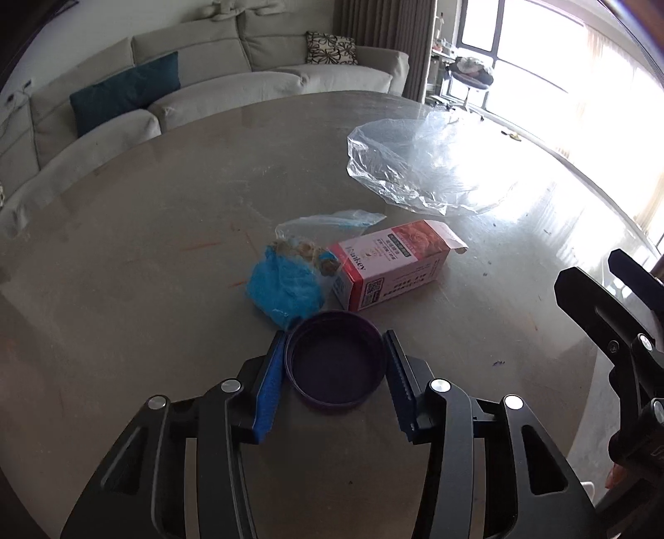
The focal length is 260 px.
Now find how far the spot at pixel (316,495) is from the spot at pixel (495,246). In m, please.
Approximately 0.214 meters.
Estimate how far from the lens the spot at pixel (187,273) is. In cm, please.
Approximately 14.9 centimeters.
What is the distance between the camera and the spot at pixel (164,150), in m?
Approximately 0.288 meters.
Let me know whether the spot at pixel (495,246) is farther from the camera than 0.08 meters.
Yes.
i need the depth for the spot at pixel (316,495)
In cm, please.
Approximately 7.9 centimeters.
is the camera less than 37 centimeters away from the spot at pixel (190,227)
Yes.
